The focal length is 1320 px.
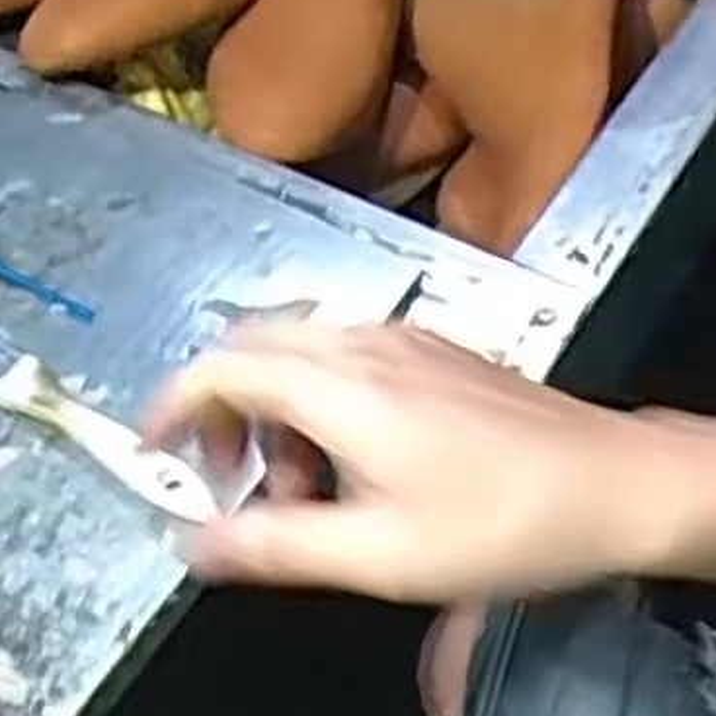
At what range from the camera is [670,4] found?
0.77 metres

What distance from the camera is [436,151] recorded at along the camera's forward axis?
2.483ft

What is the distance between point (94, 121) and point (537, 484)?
1.174 ft

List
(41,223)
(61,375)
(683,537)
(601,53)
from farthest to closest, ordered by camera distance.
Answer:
(601,53)
(41,223)
(61,375)
(683,537)

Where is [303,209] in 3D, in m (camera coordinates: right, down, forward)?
(-0.025, -0.069, 0.617)

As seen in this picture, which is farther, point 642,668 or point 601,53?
point 601,53

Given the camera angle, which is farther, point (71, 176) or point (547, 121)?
point (547, 121)

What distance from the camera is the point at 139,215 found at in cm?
61.4

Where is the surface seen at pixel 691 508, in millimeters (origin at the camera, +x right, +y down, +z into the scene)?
(98, 44, 387)

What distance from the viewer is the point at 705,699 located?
2.069 ft

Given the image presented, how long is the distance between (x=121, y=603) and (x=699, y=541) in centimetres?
21.1

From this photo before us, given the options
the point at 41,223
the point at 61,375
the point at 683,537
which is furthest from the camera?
the point at 41,223

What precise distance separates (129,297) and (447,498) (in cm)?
23.7

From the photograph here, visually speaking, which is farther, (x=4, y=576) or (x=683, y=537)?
(x=4, y=576)

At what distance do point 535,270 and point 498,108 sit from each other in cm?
17.7

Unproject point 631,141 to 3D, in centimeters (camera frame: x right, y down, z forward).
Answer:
(13.4, -10.6, 64.3)

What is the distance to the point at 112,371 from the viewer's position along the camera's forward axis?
1.813 feet

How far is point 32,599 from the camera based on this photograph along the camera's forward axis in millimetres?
484

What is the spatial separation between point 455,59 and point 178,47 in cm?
15.8

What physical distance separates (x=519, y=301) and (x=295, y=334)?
7.35 inches

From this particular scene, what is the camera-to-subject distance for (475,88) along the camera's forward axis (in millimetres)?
749

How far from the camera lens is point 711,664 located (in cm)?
64.9

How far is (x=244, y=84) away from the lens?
2.388ft
